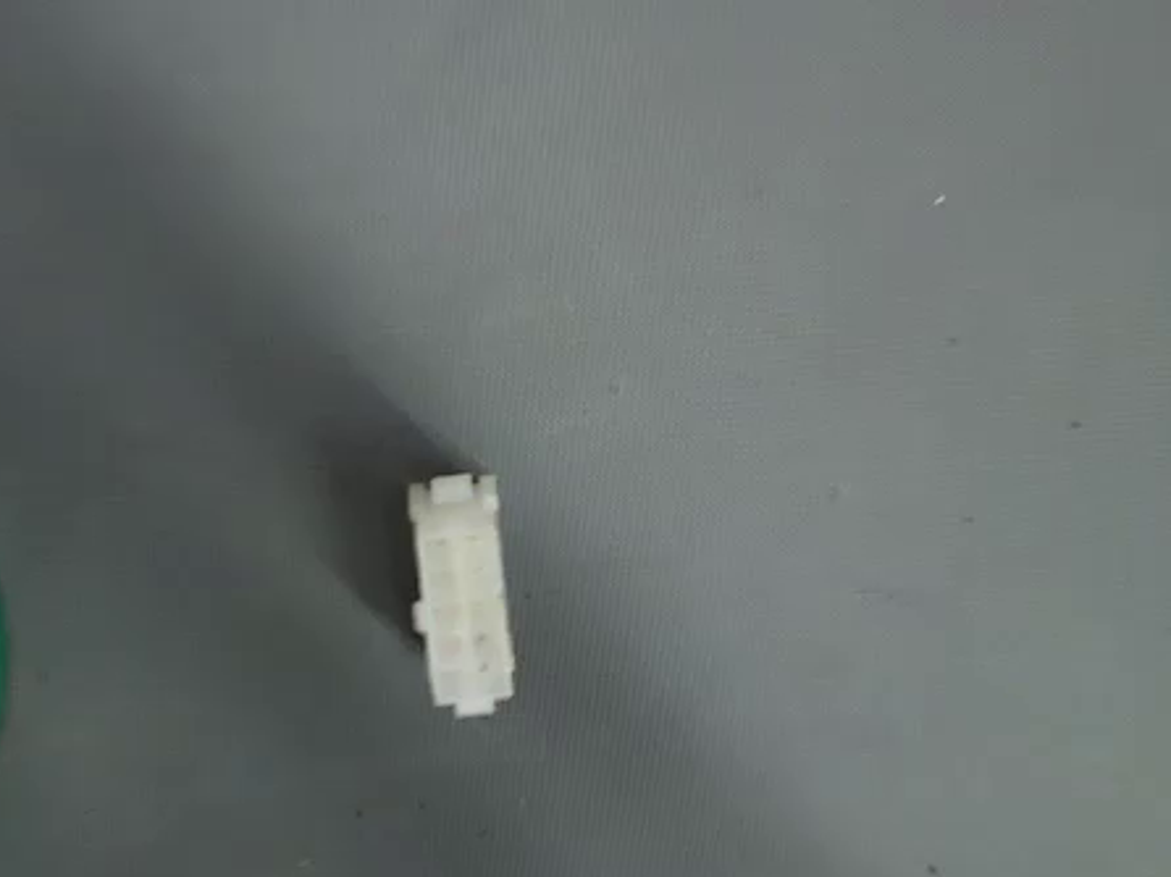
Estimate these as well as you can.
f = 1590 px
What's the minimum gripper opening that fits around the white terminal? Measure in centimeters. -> 1.0 cm.
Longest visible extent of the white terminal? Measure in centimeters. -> 3.0 cm.
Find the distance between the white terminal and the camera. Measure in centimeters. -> 19.8 cm.
